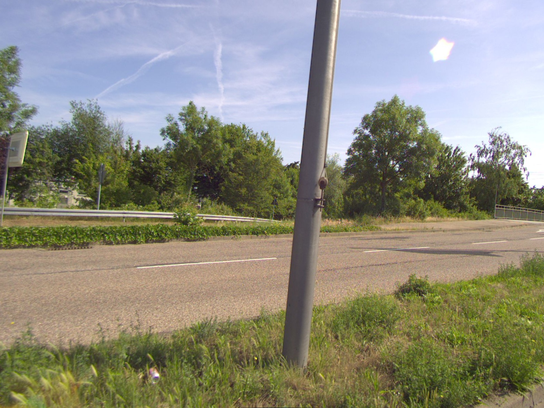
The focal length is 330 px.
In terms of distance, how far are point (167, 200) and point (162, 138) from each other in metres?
4.08

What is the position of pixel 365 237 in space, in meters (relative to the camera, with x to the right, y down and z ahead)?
(3.70, 1.26, 13.18)

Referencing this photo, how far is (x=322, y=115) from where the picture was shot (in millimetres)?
2264

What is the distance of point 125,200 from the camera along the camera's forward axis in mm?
20289

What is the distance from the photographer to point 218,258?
744cm

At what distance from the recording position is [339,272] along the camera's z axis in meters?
6.37

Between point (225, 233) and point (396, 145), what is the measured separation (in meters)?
15.2

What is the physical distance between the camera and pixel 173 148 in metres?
22.5

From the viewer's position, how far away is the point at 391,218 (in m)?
20.4

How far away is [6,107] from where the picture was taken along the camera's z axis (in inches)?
618

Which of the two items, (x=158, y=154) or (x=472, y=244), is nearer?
(x=472, y=244)

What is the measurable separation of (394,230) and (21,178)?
3307 cm

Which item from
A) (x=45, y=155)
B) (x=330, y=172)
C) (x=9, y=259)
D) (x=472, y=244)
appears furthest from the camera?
(x=330, y=172)

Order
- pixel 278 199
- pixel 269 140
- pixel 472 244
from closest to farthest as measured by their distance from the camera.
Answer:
pixel 472 244, pixel 278 199, pixel 269 140

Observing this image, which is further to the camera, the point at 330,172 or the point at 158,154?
the point at 330,172

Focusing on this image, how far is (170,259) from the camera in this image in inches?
279

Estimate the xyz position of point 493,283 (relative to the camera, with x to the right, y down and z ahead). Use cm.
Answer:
(358, 123, 535)

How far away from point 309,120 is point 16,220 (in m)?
16.6

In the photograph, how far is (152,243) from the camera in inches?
382

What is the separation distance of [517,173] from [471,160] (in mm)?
6080

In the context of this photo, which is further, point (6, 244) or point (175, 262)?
point (6, 244)

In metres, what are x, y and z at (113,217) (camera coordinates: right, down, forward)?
(-8.37, 0.70, 17.82)

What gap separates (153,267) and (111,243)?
11.3 ft
